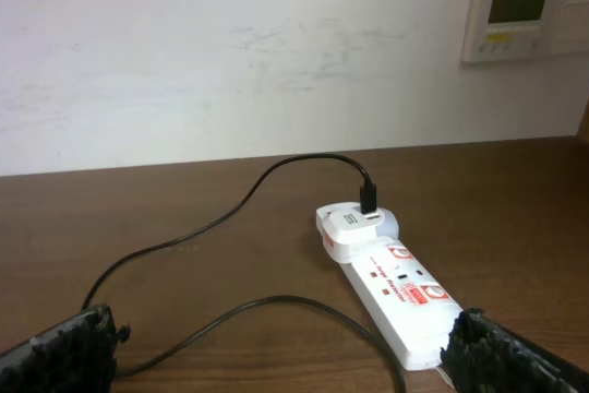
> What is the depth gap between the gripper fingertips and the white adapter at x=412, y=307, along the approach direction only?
15.0 centimetres
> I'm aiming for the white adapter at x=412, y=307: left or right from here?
right
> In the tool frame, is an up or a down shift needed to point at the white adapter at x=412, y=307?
down
